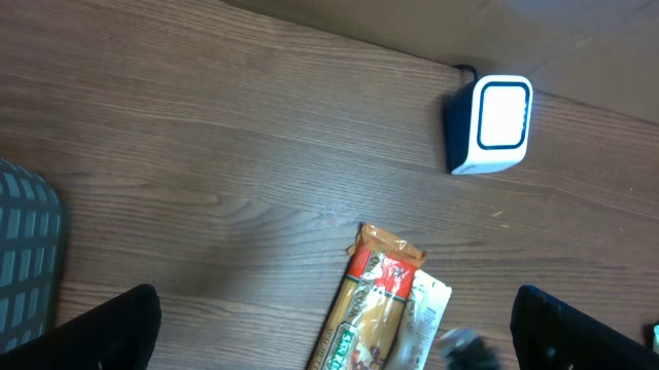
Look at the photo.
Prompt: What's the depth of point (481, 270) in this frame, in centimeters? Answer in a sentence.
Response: From where the picture was taken, point (481, 270) is about 47.8 cm away.

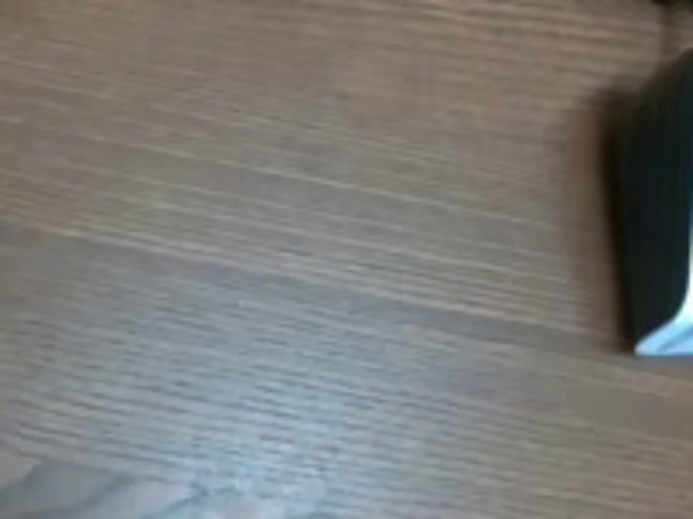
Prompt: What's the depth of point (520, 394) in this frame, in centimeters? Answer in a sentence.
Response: From where the picture was taken, point (520, 394) is about 47.9 cm away.

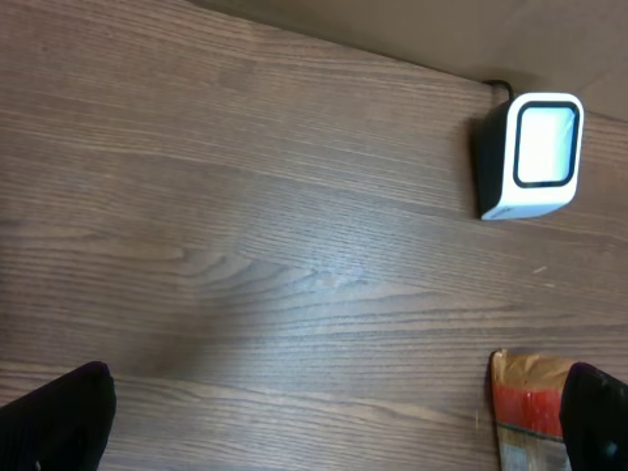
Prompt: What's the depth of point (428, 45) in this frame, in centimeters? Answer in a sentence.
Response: From where the picture was taken, point (428, 45) is about 46.2 cm away.

